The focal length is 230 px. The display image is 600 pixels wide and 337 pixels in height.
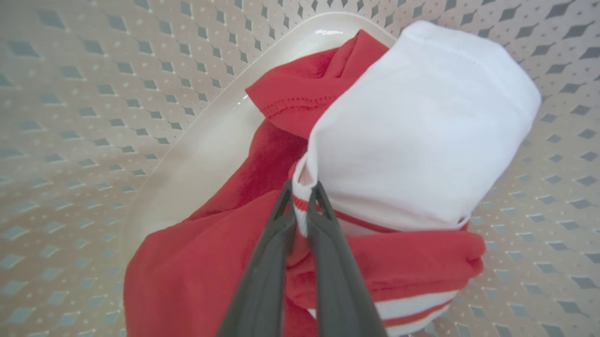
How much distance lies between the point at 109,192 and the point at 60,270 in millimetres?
48

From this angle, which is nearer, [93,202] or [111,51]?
[111,51]

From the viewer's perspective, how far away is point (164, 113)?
13.8 centimetres

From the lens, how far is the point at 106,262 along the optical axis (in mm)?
133

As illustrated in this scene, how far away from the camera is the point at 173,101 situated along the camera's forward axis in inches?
5.39

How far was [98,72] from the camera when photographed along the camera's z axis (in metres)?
0.09

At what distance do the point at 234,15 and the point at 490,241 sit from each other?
19.2 cm

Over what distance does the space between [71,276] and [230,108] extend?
0.453ft

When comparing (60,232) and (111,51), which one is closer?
(111,51)

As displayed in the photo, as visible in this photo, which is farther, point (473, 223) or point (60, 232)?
point (473, 223)

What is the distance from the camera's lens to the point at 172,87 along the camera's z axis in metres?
0.13

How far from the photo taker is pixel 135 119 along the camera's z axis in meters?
0.12

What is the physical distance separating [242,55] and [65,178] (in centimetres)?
12.1

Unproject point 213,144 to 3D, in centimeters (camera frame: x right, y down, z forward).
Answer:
(-6.7, -2.6, 16.9)

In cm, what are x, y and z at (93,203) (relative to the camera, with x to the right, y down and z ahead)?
(-12.4, 1.5, 12.8)

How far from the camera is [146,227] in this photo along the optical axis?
160 millimetres

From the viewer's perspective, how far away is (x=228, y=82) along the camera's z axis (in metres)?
0.16
